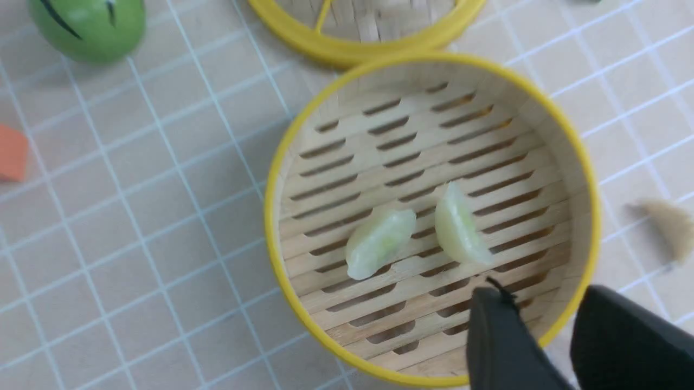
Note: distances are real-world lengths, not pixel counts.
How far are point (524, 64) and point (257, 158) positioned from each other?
22.7 cm

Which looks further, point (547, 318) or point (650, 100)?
point (650, 100)

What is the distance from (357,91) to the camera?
34.0cm

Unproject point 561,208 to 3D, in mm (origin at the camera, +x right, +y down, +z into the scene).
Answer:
(138, 5, 321)

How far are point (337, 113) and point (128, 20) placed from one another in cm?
15.9

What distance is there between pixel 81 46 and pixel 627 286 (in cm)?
42.5

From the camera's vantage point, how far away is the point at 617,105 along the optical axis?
397mm

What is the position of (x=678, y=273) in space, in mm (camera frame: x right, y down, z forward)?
(251, 55, 376)

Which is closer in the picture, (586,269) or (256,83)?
(586,269)

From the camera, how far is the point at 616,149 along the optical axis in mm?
391

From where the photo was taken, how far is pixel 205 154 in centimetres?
37.2

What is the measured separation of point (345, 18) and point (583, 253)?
232mm

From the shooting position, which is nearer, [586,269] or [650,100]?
[586,269]

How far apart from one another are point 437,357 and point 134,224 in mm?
237

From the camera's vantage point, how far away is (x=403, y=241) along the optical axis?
1.069 ft

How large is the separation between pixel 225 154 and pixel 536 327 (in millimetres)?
249

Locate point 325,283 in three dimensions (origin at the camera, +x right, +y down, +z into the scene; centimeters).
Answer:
(-1.7, 5.5, 33.0)

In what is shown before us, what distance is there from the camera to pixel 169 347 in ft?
1.167

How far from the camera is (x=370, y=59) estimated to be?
363 mm

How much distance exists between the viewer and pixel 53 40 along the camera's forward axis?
32.1cm

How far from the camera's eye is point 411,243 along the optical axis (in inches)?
13.20
